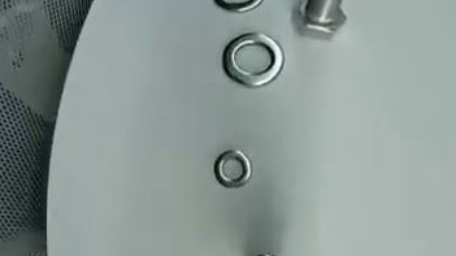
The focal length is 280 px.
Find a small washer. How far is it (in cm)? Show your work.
Position in the image: (255, 79)
Opposite edges: (224, 59), (283, 59)
Span in pixels = 283 - 224 = 59 px
Real span ~ 3.5 cm
Depth = focal length * real span / span in pixels = 280 * 3.5 / 59 = 16.6 cm
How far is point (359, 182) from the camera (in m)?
0.144
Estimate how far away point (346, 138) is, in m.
0.149
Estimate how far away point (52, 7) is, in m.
0.165
